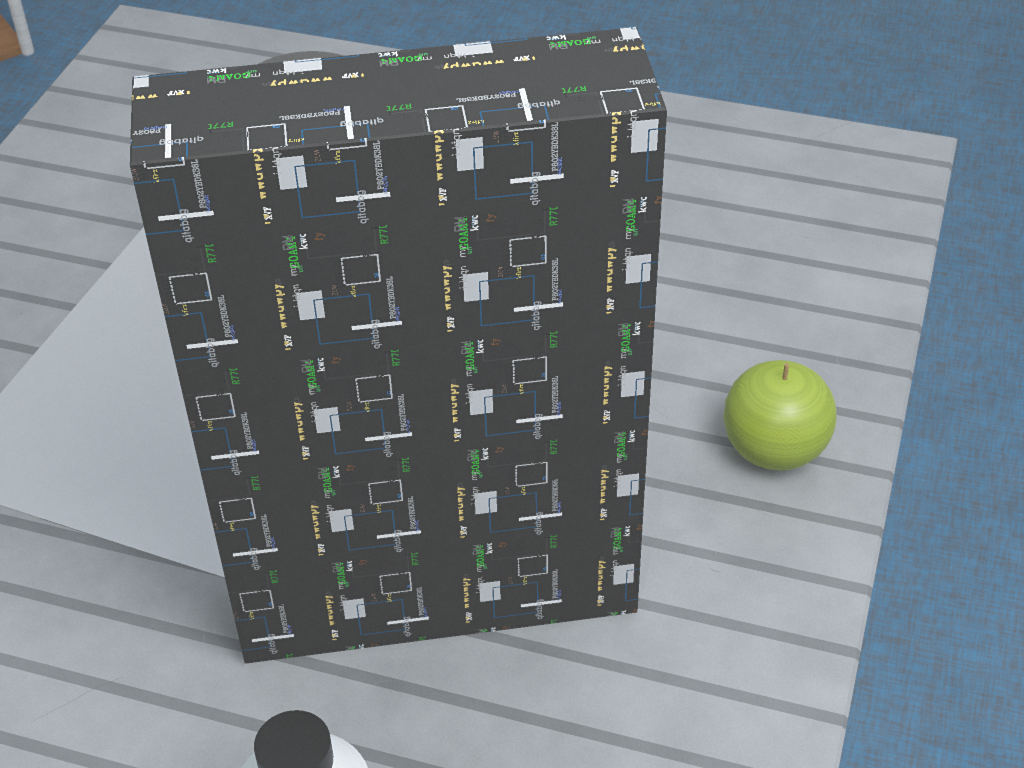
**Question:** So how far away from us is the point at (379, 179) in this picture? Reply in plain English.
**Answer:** The photo places the point at (379, 179) at a depth of 24 in.

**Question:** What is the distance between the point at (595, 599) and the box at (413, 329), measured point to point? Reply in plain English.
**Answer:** The actual distance between the point at (595, 599) and the box at (413, 329) is close to 8 in.

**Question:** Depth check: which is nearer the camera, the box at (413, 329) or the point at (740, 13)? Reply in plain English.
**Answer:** Depth-wise, of the box at (413, 329) and the point at (740, 13), the nearer is the box at (413, 329).

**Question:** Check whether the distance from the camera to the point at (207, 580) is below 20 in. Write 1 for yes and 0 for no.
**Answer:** 0

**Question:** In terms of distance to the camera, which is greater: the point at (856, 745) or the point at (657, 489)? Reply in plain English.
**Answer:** Between the point at (856, 745) and the point at (657, 489), the greater distance from the camera belongs to the point at (856, 745).

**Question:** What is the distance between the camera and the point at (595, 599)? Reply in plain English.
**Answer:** Looking through the camera, the point at (595, 599) is about 32 in away.

